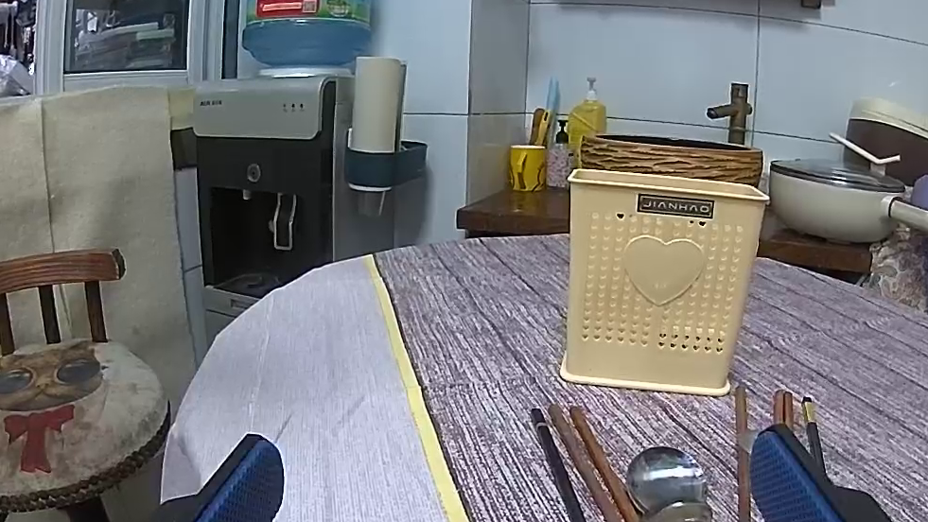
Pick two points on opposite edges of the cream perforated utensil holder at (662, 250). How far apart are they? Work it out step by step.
True size ≈ 12.9 cm
Opposite edges: (570, 275), (747, 290)
Size in the image = √((747 − 570)² + (290 − 275)²) = 178 px
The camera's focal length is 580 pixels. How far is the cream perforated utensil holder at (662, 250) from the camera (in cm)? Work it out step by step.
Distance from the camera = focal length × true size ÷ size in the image = 580 × 12.9 ÷ 178 = 42.0 cm
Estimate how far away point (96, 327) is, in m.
0.662
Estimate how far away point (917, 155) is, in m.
0.998
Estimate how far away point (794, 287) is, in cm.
69.0
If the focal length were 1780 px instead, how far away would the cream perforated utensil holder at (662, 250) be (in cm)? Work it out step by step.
Distance from the camera = focal length × true size ÷ size in the image = 1780 × 12.9 ÷ 178 = 129.0 cm
